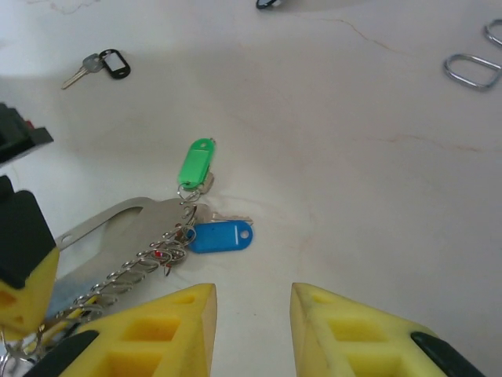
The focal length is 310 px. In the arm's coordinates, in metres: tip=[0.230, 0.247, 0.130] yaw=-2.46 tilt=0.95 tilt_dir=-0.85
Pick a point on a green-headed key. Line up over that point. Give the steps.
Green-headed key: pixel (195, 163)
Spot straight below the gripper: (263, 324)
Offset right in the image ≈ -0.053 m
Offset up in the image ≈ 0.122 m
Image right, in the arm's axes = (cos(yaw), sin(yaw)) = (cos(-2.46), sin(-2.46)) = (-0.777, -0.630)
Image up, in the arm's axes = (-sin(yaw), cos(yaw)) = (0.630, -0.777)
Move = offset right × image right + offset up × image up = -0.053 × (-0.777, -0.630) + 0.122 × (0.630, -0.777) = (0.118, -0.061) m
New position = tip + move = (0.230, 0.247) + (0.118, -0.061) = (0.348, 0.186) m
Distance to move = √(0.118² + (-0.061)²) = 0.133 m
Lined up before the move (within 0.02 m)? 0.133 ≥ 0.02, so no
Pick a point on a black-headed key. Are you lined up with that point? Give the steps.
Black-headed key: pixel (114, 63)
Spot straight below the gripper: (263, 324)
Offset right in the image ≈ -0.151 m
Offset up in the image ≈ 0.250 m
Image right, in the arm's axes = (cos(yaw), sin(yaw)) = (cos(-2.46), sin(-2.46)) = (-0.777, -0.630)
Image up, in the arm's axes = (-sin(yaw), cos(yaw)) = (0.630, -0.777)
Move = offset right × image right + offset up × image up = -0.151 × (-0.777, -0.630) + 0.250 × (0.630, -0.777) = (0.275, -0.099) m
New position = tip + move = (0.230, 0.247) + (0.275, -0.099) = (0.505, 0.148) m
Distance to move = √(0.275² + (-0.099)²) = 0.292 m
Lined up (within 0.02 m)? 0.292 ≥ 0.02, so no
